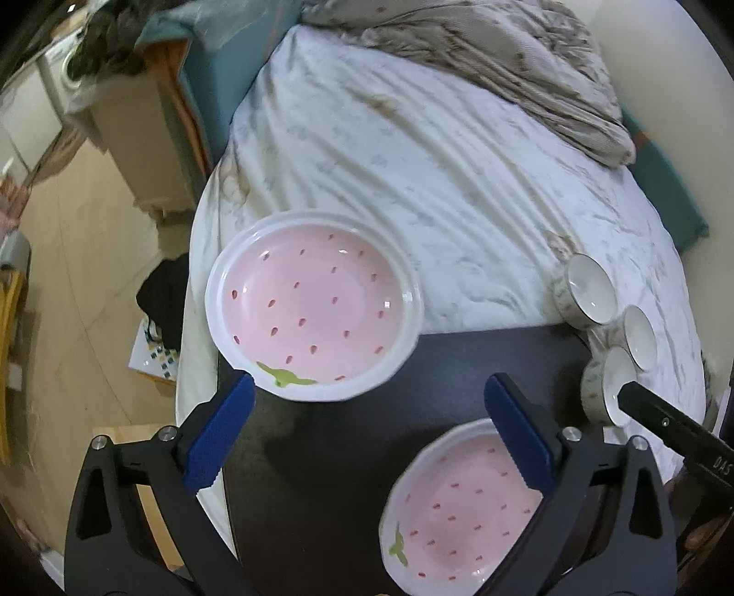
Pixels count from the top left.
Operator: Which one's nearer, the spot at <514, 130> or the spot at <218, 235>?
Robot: the spot at <218, 235>
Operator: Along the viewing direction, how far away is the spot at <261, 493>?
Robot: 18.9 centimeters
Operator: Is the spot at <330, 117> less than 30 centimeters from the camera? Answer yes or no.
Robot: no
